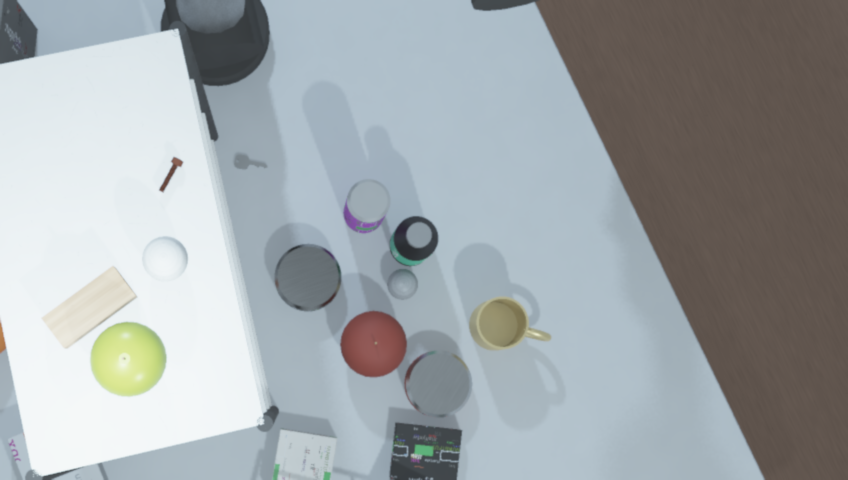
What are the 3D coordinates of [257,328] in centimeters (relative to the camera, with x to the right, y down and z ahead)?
(-21.3, 11.3, 181.4)

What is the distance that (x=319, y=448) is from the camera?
177.6cm

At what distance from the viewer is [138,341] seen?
119.2 cm

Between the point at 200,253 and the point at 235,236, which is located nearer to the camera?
the point at 200,253

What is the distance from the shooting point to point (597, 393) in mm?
1845

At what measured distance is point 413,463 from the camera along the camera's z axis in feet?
5.869

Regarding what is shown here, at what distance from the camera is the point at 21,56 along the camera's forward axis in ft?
5.715

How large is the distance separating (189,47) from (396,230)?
19.14 inches

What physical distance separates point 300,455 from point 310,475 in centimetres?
2.8

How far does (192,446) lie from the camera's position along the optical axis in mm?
1791

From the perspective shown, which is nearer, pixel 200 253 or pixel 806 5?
pixel 200 253

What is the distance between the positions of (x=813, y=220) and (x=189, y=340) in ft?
6.000

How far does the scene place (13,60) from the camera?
1.699 metres

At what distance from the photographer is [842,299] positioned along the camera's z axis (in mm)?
2782

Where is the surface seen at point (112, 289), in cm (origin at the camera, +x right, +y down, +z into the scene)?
(-27.0, 4.3, 122.8)

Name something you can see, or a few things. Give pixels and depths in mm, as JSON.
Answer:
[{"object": "key", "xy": [246, 162], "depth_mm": 1830}, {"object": "block", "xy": [89, 307], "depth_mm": 1225}]

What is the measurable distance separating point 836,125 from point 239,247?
1.472 metres
